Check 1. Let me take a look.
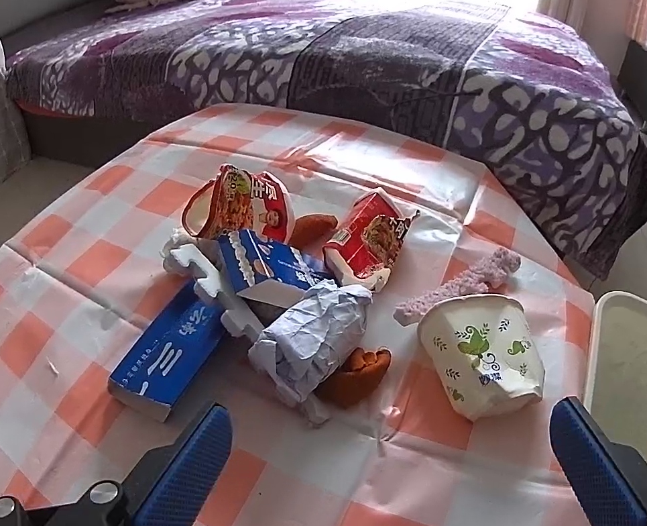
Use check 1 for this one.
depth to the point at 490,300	27.1 centimetres
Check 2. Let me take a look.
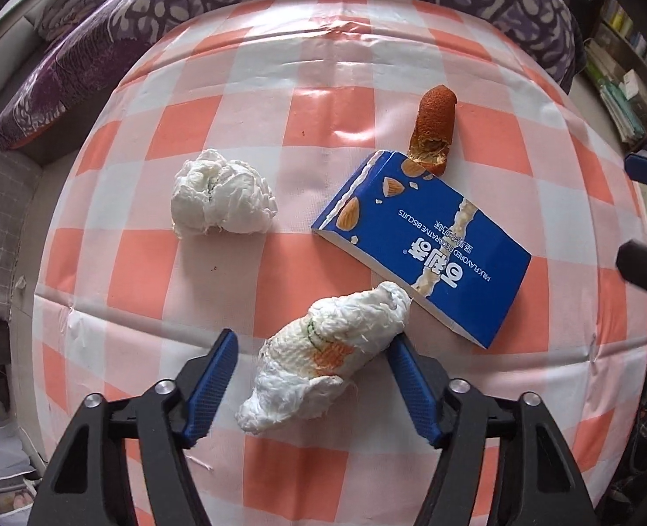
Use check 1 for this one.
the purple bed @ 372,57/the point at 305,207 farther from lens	the purple bed @ 372,57
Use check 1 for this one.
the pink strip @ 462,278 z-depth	32.4 centimetres
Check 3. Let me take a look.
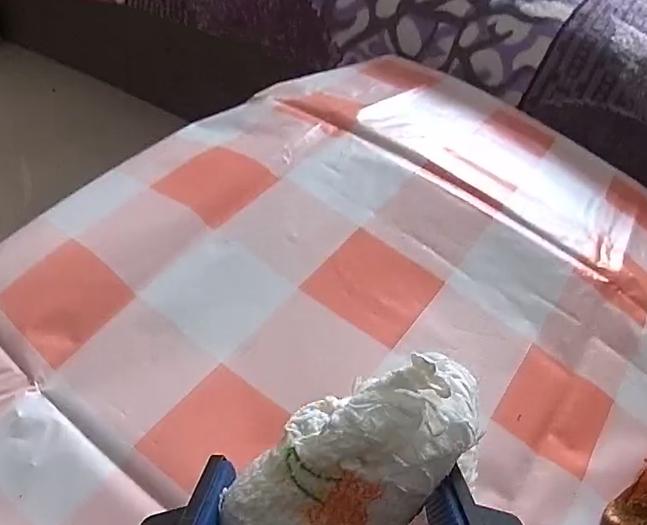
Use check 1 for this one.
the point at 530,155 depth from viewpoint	50.3 centimetres
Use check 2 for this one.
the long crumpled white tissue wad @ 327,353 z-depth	9.6 centimetres
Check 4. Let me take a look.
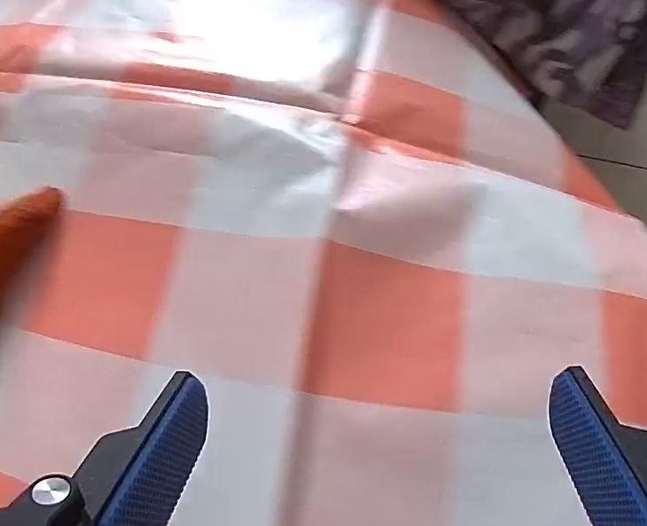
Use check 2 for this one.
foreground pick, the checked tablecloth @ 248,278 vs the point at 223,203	the point at 223,203
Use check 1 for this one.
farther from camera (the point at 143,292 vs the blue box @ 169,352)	the point at 143,292
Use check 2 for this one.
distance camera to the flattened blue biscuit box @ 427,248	11.3 centimetres
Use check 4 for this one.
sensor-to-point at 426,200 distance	21.8 centimetres
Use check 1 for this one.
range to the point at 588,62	71.9 centimetres
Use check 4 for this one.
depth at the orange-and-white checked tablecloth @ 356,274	19.9 centimetres
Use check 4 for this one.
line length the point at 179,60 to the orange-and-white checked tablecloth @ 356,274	14.2 centimetres
